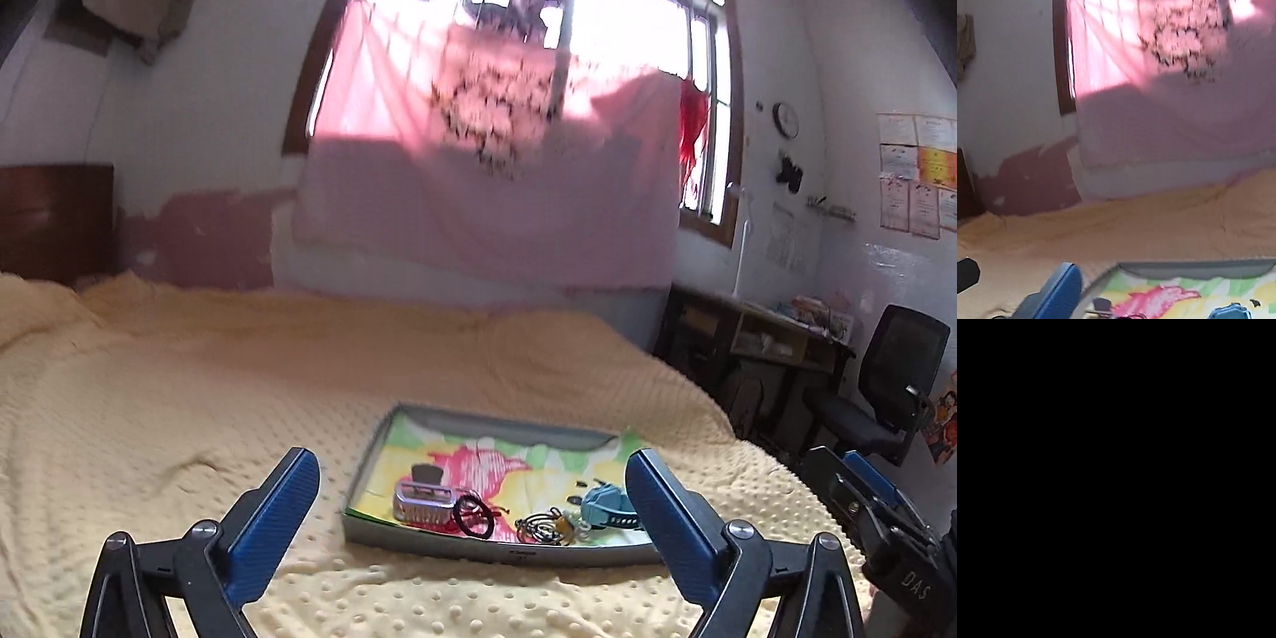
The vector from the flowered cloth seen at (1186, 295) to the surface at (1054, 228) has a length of 90.3 cm.
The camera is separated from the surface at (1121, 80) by 129.4 cm.
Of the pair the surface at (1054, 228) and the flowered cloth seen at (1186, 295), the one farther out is the surface at (1054, 228).
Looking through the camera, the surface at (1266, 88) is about 101.5 cm away.
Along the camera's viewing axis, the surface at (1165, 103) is 120.7 cm out.
